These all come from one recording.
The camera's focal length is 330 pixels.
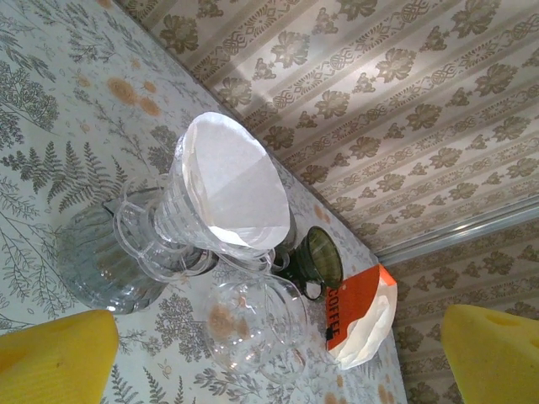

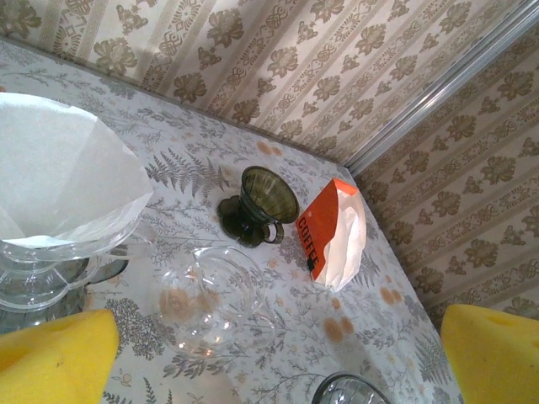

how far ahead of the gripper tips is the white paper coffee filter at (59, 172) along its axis 14.2 cm
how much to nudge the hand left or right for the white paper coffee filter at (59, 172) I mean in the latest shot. 15.0 cm left
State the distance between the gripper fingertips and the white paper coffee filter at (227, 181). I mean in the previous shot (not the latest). 19.8 cm
